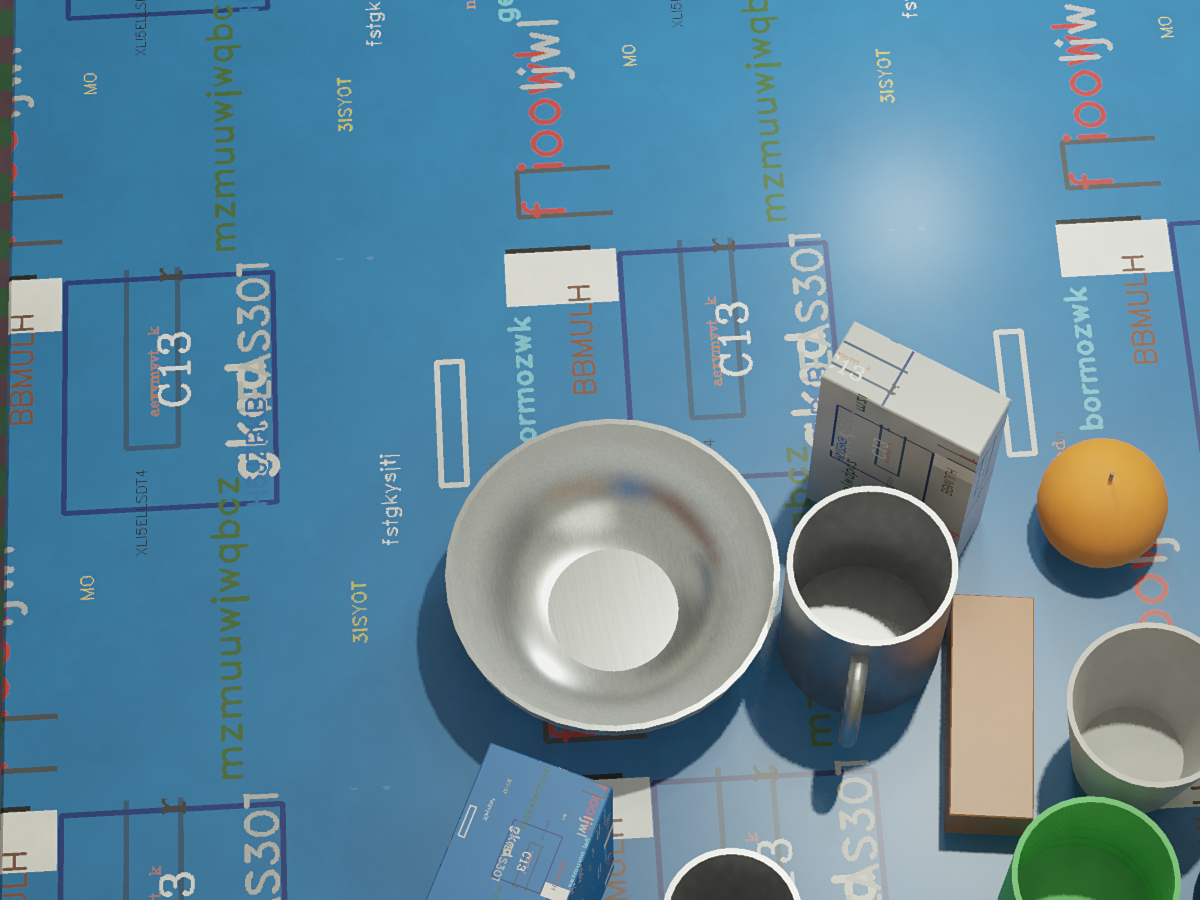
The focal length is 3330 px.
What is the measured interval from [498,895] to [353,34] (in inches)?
23.97

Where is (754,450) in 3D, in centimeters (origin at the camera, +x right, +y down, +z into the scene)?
(8.9, 0.0, 191.7)

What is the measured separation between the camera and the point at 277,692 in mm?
1861

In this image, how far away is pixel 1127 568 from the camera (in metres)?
1.886

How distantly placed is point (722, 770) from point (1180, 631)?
264 millimetres

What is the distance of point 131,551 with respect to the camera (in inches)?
74.62

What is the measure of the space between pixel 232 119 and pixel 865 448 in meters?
0.463

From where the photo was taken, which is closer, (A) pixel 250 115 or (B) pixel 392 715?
(B) pixel 392 715

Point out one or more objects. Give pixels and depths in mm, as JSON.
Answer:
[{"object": "mug", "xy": [865, 592], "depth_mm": 1878}, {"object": "cup", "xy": [1136, 715], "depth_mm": 1848}]

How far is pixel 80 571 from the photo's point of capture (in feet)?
6.204

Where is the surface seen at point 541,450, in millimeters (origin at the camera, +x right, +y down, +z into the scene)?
(-33, 0, 1862)

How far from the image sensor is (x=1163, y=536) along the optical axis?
6.214ft

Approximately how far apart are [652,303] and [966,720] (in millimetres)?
320

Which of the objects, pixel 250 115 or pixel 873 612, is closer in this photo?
pixel 873 612

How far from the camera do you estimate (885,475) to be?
5.967ft

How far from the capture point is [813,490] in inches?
74.42

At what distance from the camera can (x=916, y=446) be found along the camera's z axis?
176.5 centimetres
